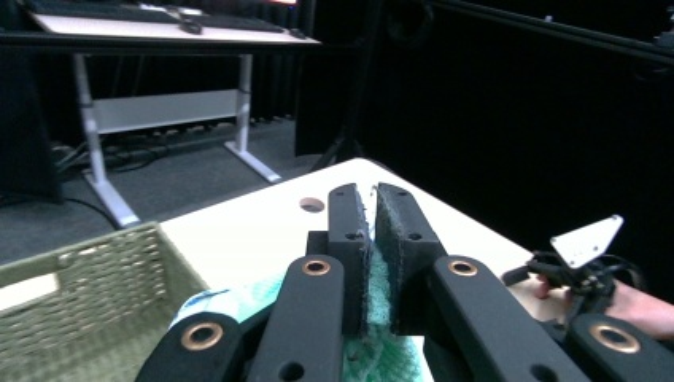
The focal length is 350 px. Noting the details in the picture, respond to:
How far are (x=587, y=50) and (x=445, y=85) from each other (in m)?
0.513

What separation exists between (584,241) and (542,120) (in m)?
0.916

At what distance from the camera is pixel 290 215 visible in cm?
59.0

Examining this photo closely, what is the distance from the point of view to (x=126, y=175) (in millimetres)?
1734

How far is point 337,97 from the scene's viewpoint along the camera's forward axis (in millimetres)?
1820

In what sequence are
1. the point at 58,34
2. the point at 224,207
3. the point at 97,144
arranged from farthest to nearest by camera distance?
the point at 97,144 → the point at 58,34 → the point at 224,207

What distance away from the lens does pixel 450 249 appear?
1.975 ft

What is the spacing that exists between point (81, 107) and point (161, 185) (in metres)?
0.475

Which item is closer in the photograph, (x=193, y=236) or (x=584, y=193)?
(x=193, y=236)

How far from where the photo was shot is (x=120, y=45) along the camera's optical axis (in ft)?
3.507

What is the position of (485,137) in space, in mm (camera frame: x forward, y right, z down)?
(1378, 594, -214)

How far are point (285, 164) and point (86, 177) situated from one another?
101.4cm

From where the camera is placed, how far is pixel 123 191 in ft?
5.335

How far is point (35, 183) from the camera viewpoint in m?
1.323

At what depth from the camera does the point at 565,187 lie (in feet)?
3.921

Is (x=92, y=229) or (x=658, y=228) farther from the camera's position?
(x=92, y=229)

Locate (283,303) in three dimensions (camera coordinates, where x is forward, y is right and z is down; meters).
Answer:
(0.061, -0.009, 0.020)
